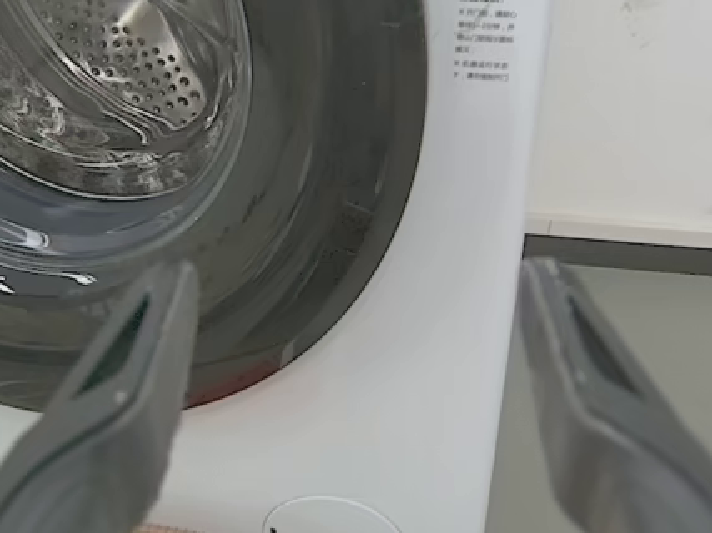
(1) Which is nearer to the camera, would you say: point (x=265, y=405) or point (x=432, y=105)? Reply in plain English.
Solution: Measured from the camera, the closer of point (x=265, y=405) and point (x=432, y=105) is point (x=432, y=105).
(2) What distance is point (x=262, y=194) from the camera at? Reply in plain English.
Solution: The photo places point (x=262, y=194) at a depth of 18.3 in.
(3) Check whether the distance from the camera to point (x=314, y=458) is below 20 in. (Y/N)
Solution: N
(4) Which one's further back, point (x=297, y=320) or point (x=516, y=442)? Reply in plain English.
Solution: Comparing how far point (x=297, y=320) and point (x=516, y=442) are from the camera, the farther is point (x=516, y=442).
(5) Estimate the real-world distance between point (x=265, y=405) and point (x=432, y=105). Reply in plain English.
Solution: The Euclidean distance from point (x=265, y=405) to point (x=432, y=105) measures 10.0 in.
